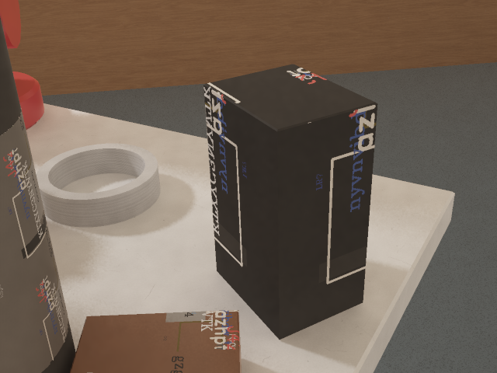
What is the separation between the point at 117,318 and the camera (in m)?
0.326

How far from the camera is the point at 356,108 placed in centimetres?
31.4

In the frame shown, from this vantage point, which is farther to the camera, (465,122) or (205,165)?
(465,122)

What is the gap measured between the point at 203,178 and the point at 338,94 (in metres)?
0.221

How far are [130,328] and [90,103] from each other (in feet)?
9.620

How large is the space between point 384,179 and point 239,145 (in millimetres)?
220

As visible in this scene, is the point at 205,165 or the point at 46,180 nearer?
the point at 46,180

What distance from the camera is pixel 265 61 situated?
10.830 feet

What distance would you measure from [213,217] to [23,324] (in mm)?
149

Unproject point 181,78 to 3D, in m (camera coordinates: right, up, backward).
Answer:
(-0.352, 0.568, -3.287)

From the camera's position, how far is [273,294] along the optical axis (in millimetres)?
347

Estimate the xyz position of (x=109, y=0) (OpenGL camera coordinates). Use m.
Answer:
(-0.675, 0.906, -3.052)

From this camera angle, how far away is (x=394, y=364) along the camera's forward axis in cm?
153.4

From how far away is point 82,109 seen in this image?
10.007 ft

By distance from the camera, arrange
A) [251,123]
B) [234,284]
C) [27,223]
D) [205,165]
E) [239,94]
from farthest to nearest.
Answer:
1. [205,165]
2. [234,284]
3. [239,94]
4. [251,123]
5. [27,223]

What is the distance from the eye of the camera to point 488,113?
285.9 centimetres

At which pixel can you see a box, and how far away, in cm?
(290, 193), 31.4 cm

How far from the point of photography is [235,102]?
12.78 inches
